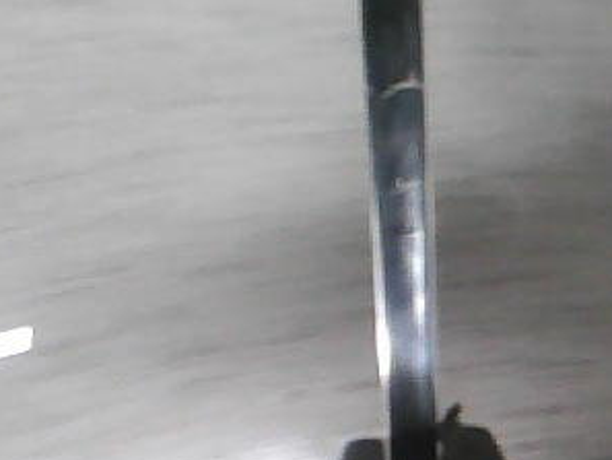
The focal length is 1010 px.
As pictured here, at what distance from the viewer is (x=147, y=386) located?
0.190m

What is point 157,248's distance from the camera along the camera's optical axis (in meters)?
0.190

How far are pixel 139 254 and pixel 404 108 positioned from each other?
4.29 inches

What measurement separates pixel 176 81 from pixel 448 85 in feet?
0.163

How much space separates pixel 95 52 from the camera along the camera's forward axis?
0.624ft

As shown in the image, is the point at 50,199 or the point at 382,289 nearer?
the point at 382,289

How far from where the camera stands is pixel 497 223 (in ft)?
0.593

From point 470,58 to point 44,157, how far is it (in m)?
0.080

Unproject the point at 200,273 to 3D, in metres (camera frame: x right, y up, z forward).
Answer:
(-0.019, -0.008, 0.189)

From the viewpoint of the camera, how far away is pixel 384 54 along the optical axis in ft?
0.285

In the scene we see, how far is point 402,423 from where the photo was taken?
10.3 cm

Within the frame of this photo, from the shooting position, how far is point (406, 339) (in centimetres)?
10.2

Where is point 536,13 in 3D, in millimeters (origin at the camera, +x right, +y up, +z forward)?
(41, 39, 179)

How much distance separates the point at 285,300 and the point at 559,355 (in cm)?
5.1

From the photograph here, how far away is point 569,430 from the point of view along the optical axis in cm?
18.0

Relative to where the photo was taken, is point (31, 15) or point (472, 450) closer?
point (472, 450)

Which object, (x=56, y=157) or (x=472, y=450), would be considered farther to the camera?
(x=56, y=157)

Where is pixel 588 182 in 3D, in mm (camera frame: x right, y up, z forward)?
(51, 9, 179)

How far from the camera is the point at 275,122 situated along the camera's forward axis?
18.6cm

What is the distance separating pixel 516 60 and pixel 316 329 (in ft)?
0.199

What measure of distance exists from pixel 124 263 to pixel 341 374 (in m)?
0.045
